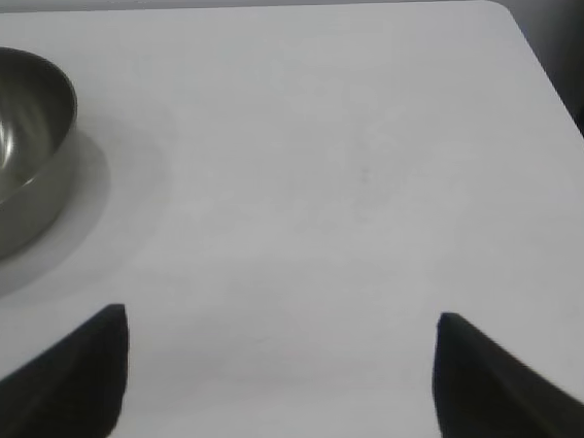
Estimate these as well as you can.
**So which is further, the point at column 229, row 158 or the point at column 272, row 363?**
The point at column 229, row 158 is the farther one.

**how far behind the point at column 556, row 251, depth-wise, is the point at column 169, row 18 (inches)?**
Depth difference is 7.3 inches.

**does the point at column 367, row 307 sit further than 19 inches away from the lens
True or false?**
false

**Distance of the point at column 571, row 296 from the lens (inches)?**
Close to 13.5 inches.

